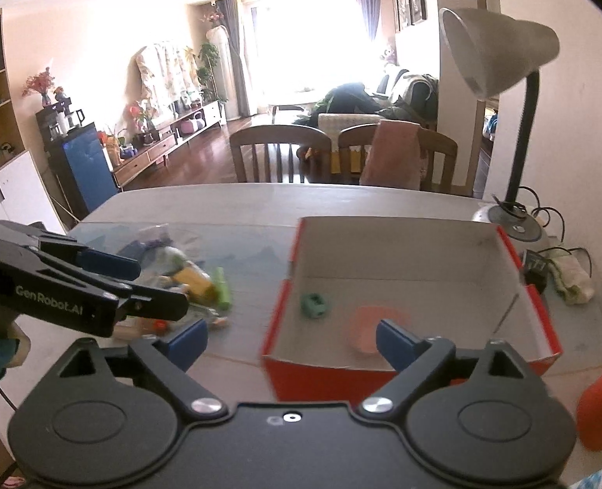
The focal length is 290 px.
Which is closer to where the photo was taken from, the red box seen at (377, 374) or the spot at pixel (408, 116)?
The red box seen at (377, 374) is nearer.
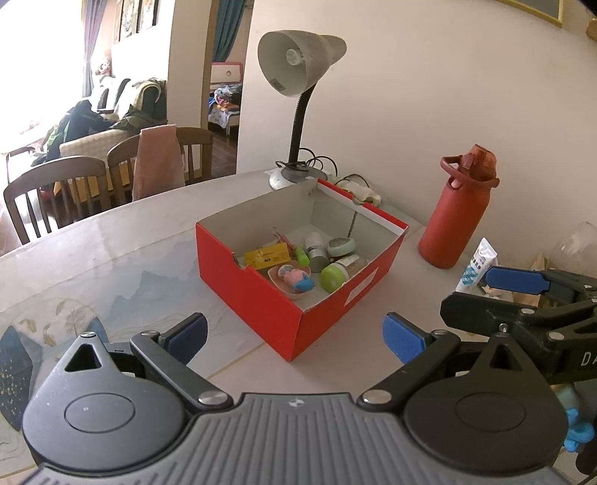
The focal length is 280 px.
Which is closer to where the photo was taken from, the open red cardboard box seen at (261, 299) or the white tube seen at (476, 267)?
The open red cardboard box is nearer.
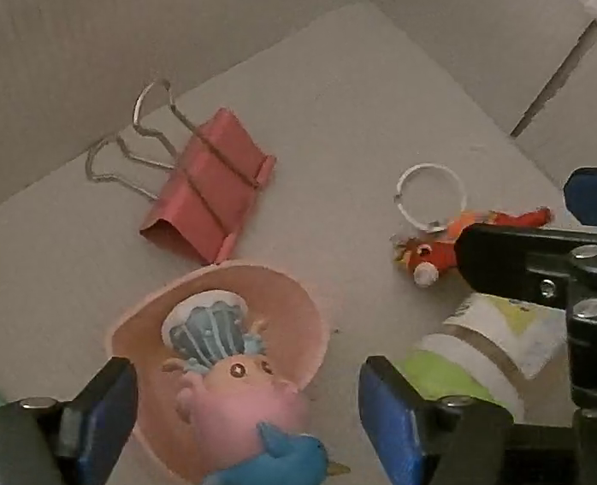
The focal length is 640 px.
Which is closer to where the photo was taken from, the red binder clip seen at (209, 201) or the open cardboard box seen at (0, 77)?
The open cardboard box is nearer.
